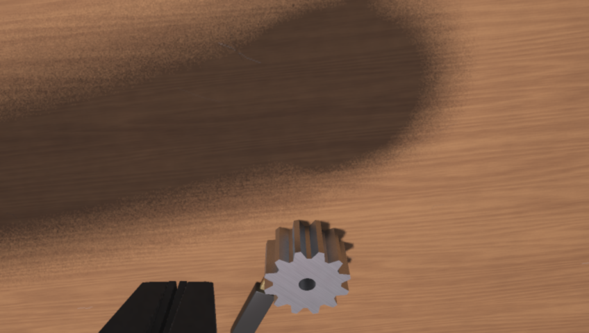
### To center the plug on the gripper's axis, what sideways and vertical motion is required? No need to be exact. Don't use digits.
Right: five millimetres / down: one hundred seven millimetres

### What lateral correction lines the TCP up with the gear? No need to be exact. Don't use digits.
Right: thirty-three millimetres

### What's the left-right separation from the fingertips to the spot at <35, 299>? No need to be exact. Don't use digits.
Left: one hundred fifteen millimetres

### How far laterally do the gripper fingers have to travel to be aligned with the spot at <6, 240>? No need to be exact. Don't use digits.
Left: one hundred seventeen millimetres

